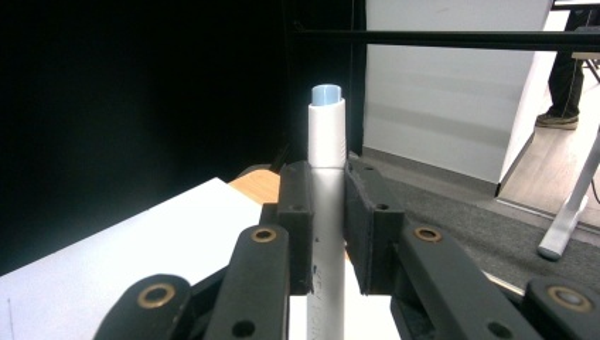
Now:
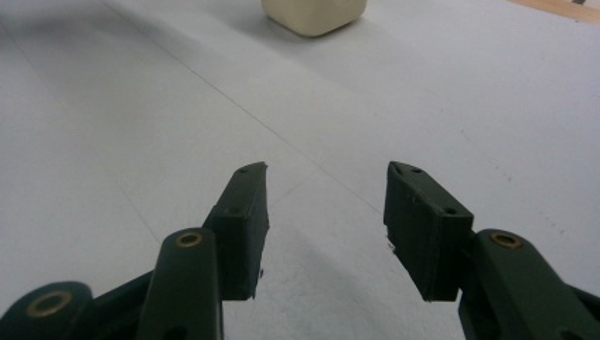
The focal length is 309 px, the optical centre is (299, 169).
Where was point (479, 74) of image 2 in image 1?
out of view
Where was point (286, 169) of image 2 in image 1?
out of view
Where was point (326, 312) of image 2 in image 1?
out of view
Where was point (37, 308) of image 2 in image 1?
on the gripper
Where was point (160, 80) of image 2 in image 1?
out of view
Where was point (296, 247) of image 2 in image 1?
out of view
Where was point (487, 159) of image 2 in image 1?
out of view
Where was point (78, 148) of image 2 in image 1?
out of view
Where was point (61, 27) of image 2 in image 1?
out of view
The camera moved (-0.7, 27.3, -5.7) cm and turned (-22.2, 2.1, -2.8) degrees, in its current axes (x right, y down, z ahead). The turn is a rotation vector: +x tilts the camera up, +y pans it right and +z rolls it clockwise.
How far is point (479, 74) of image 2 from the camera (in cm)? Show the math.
Match in image 1: out of view, so can't triangulate
Depth ≈ 23.8 cm
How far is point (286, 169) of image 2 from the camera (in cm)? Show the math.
Match in image 1: out of view, so can't triangulate
Depth ≈ 18.2 cm
